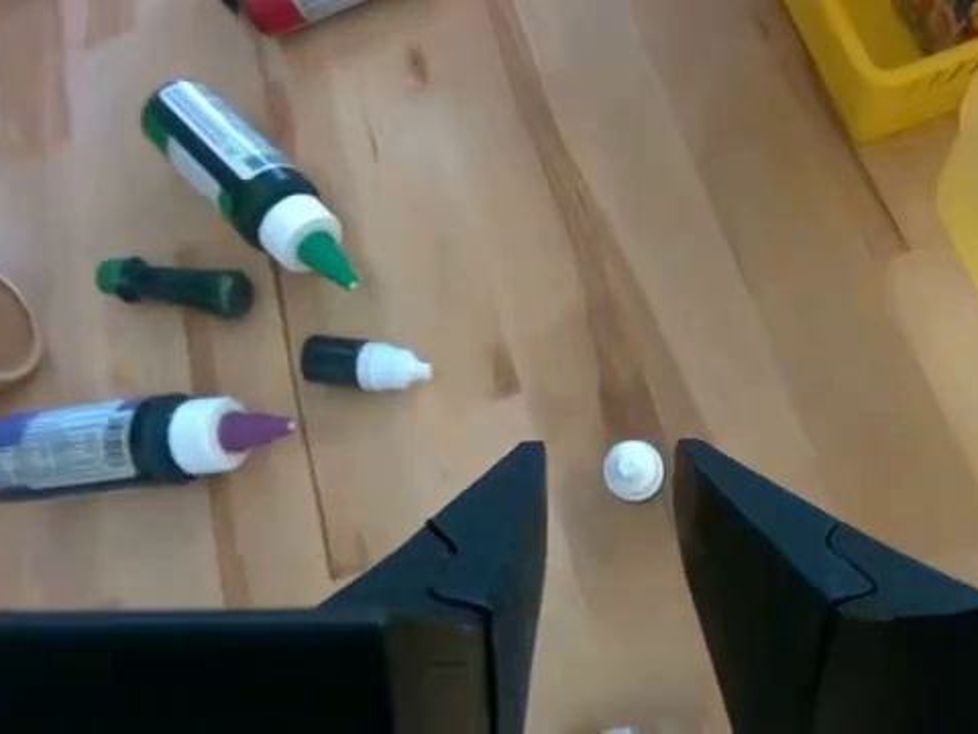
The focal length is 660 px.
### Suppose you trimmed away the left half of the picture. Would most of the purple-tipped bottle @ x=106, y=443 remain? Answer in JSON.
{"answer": "no"}

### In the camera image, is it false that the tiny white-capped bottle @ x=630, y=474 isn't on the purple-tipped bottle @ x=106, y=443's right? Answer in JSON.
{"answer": "yes"}

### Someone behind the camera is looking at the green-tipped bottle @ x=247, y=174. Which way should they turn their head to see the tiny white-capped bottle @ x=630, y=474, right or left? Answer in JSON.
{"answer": "right"}

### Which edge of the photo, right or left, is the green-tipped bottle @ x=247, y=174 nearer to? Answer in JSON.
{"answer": "left"}

